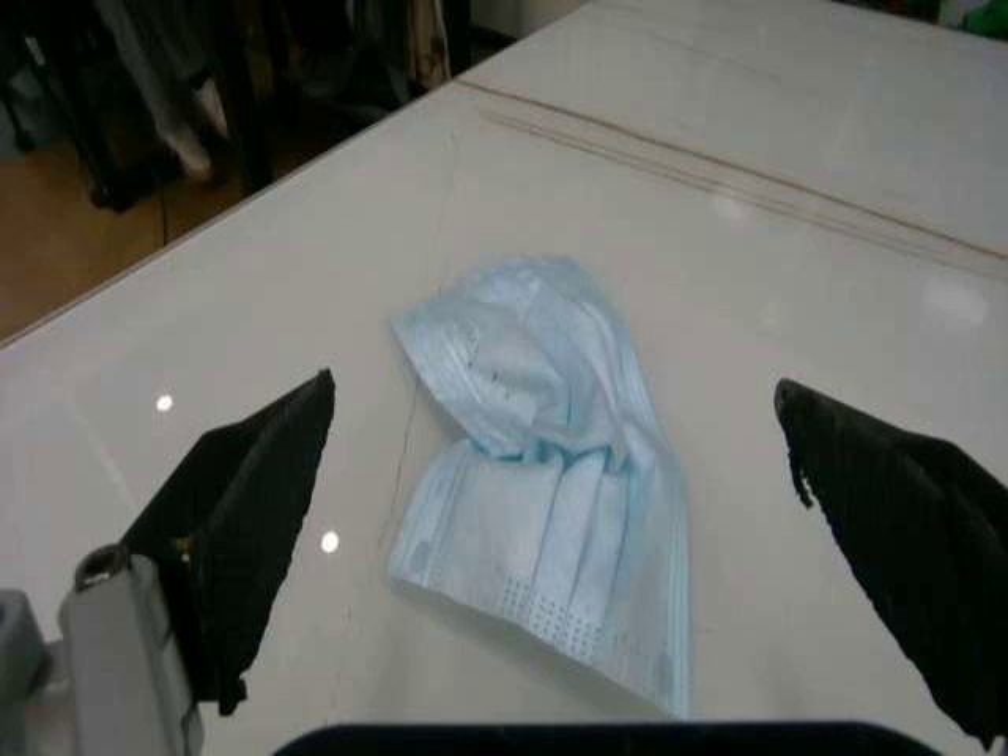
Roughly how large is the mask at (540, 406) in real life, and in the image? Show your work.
Real size: about 14.1 cm
Endpoints: (540, 260), (540, 637)
Apparent size = 637 - 260 = 377 px
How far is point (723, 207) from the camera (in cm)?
29.0
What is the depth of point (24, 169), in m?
1.800
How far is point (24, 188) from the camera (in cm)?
173.0
